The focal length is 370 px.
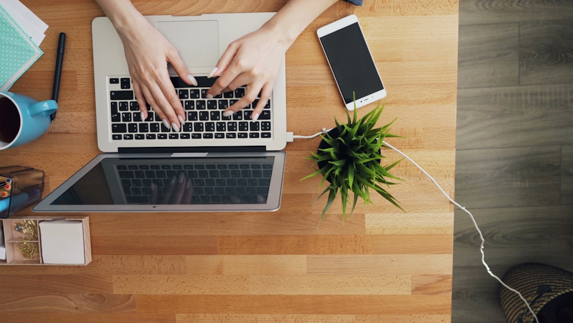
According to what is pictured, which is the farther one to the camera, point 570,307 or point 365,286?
point 570,307

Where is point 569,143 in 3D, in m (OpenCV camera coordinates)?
(1.02, -0.07, 1.33)

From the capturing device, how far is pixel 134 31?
31.8 inches

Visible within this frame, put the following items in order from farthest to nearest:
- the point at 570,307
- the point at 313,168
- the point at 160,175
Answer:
the point at 570,307 > the point at 313,168 > the point at 160,175

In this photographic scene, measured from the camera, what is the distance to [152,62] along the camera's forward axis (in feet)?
2.63

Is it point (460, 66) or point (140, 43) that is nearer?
point (140, 43)

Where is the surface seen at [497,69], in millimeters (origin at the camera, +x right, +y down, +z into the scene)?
(751, -326, 1317)

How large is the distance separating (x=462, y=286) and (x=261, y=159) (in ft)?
3.44

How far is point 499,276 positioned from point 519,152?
471mm

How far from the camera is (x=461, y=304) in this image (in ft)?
4.60

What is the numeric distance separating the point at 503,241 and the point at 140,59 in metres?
1.37

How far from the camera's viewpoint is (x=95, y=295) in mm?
945

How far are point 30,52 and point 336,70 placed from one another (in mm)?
732

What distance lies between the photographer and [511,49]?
4.29 ft

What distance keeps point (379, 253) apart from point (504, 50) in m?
0.92

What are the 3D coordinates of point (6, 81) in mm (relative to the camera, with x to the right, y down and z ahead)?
(-673, -193, 890)

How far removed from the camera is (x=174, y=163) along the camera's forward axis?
2.61 feet

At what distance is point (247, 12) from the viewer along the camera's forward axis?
86 centimetres

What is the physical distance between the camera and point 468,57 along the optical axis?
4.31 ft

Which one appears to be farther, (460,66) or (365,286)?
(460,66)

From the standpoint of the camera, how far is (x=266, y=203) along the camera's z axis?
2.19 ft

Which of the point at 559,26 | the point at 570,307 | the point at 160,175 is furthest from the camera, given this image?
the point at 559,26

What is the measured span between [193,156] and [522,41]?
1.22 meters
